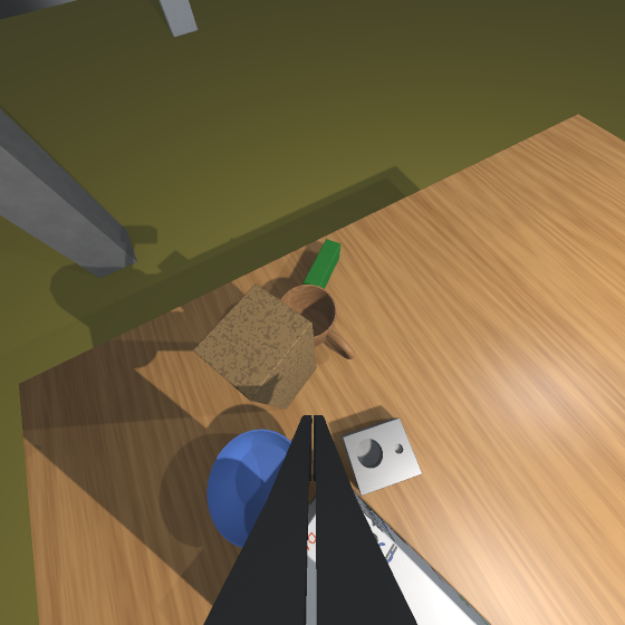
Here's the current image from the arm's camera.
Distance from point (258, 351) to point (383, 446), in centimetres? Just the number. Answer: 20.0
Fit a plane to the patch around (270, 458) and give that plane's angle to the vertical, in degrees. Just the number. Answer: 90
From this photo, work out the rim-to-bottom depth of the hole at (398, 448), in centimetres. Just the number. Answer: 0.5
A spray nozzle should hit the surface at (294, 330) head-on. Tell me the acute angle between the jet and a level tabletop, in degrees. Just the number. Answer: 89
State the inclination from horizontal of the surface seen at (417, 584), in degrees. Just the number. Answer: 0
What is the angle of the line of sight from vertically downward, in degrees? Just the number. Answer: 23
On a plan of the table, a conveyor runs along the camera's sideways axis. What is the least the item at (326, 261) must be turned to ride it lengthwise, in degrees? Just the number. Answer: 66
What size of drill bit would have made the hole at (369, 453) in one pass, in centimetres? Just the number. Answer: 2.9
